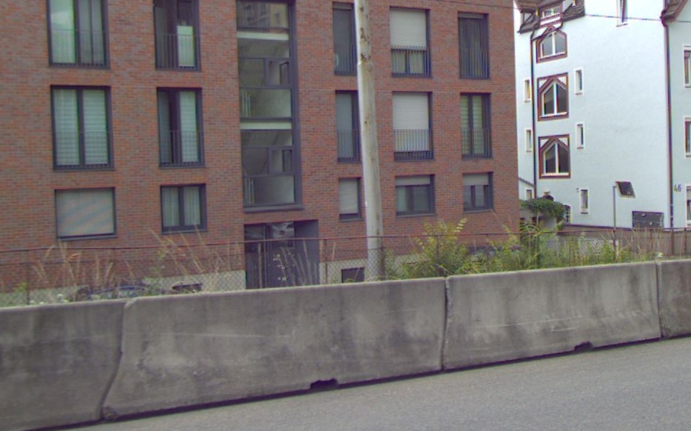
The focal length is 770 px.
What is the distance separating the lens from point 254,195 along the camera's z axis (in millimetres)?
28987

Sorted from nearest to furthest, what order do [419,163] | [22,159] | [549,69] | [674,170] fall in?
[22,159] → [419,163] → [674,170] → [549,69]

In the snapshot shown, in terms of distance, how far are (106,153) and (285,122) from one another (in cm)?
603

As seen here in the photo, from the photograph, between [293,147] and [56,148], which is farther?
[293,147]

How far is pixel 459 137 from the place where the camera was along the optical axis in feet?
90.9

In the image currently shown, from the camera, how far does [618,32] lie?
3346 cm

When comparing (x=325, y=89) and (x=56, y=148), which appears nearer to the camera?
(x=56, y=148)

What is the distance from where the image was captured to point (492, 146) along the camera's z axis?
2796 centimetres

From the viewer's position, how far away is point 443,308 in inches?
289

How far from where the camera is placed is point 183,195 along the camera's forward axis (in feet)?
77.0

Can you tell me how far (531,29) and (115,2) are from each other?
913 inches

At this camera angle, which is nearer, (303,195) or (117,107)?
(117,107)

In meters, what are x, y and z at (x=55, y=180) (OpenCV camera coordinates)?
(-8.03, -0.95, 21.73)

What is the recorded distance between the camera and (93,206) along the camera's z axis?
72.8 ft

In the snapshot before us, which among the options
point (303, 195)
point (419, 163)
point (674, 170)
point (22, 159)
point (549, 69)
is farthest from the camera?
point (549, 69)

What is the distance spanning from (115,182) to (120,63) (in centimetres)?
327

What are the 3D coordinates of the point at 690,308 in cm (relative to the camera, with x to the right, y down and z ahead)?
(399, 103, 885)

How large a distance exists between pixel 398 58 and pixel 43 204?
12310mm

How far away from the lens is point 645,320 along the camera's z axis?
8.41 m

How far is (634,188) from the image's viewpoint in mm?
33112

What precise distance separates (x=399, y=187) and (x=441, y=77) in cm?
401

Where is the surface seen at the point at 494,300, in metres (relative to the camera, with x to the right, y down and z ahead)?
(1.47, 0.80, 7.60)

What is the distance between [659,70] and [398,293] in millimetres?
28300
